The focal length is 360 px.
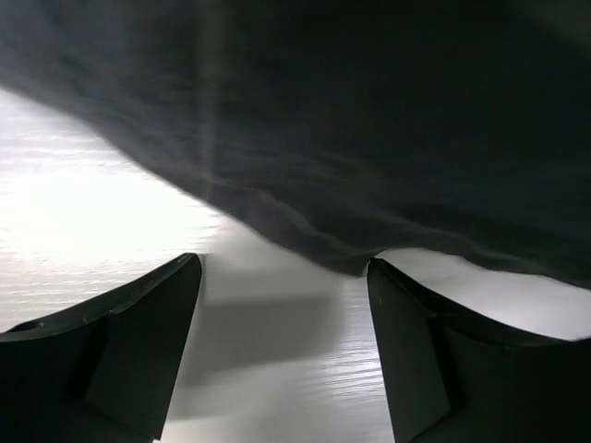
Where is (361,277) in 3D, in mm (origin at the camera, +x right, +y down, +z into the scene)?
(30, 24, 167)

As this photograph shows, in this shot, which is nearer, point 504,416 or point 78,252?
point 504,416

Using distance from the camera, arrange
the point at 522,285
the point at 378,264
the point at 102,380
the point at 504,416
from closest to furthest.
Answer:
the point at 504,416 → the point at 102,380 → the point at 378,264 → the point at 522,285

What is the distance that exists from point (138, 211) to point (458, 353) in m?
0.129

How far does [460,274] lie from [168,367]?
0.138 meters

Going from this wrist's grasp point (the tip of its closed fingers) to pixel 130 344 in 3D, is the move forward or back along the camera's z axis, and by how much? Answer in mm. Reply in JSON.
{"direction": "back", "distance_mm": 58}

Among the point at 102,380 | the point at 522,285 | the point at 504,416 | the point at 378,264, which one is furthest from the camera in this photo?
the point at 522,285

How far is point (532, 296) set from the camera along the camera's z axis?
0.602 ft

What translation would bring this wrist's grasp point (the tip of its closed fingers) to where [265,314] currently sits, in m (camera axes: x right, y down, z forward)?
(-0.007, 0.022, 0.008)

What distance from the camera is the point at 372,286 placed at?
142mm

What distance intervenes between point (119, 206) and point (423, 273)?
5.49 inches

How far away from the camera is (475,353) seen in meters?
0.061

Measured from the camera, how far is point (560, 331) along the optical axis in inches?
7.31

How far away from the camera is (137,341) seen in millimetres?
95

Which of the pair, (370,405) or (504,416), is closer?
(504,416)

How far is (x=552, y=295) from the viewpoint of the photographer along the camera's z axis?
0.185 metres

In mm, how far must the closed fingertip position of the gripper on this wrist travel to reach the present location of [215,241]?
30

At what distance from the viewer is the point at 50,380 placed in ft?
0.202

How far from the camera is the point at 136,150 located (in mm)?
146

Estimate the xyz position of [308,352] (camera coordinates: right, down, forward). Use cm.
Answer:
(0.6, 5.7, 16.1)

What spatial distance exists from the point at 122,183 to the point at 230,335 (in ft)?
0.256

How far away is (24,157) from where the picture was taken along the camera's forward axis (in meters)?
0.142

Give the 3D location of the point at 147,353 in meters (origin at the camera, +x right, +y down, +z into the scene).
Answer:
(-0.042, 0.036, 0.101)

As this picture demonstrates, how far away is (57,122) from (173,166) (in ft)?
0.160

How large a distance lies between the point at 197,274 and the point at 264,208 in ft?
0.129

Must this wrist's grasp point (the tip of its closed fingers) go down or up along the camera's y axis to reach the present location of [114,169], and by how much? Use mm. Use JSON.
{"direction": "up", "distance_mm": 39}
